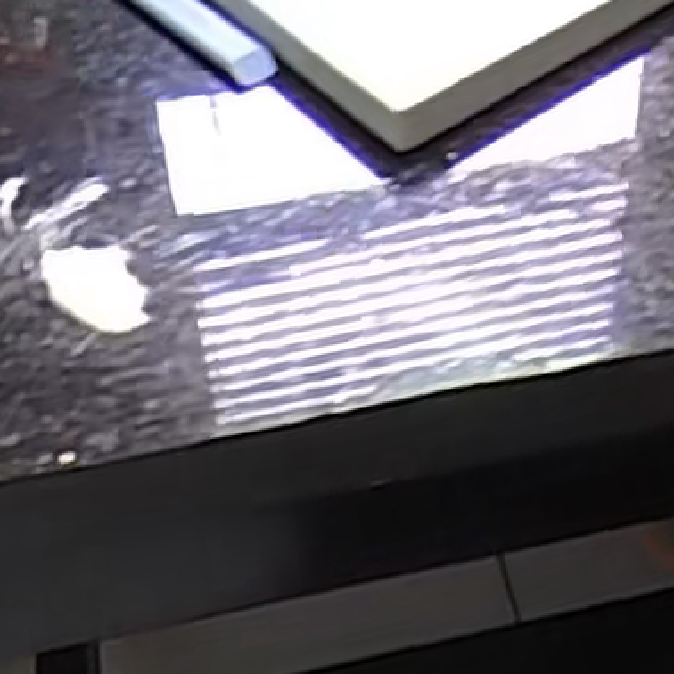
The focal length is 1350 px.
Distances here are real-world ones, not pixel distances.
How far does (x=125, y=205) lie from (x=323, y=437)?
2.47 inches

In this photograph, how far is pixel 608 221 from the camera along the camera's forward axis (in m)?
0.244

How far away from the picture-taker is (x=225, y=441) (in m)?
0.218

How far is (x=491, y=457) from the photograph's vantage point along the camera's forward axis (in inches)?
9.14

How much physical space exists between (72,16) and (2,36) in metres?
0.015

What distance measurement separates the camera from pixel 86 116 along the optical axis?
0.270 m

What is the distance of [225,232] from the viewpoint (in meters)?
0.245

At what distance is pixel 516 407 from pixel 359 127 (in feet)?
0.221

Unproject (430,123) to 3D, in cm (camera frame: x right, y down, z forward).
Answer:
(1.8, -4.1, 25.6)

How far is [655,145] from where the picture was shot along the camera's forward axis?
254 mm

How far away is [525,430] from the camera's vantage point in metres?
0.229

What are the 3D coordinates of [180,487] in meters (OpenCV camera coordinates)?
(-0.025, 0.024, 0.223)

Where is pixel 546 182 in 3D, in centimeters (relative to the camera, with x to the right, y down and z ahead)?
(3.9, -2.9, 25.0)

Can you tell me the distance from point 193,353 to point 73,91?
0.252 feet

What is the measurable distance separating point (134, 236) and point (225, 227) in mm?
16

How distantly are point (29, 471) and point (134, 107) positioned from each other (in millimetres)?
85

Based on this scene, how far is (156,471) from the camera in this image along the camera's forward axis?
21.9 cm

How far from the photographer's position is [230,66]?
273mm
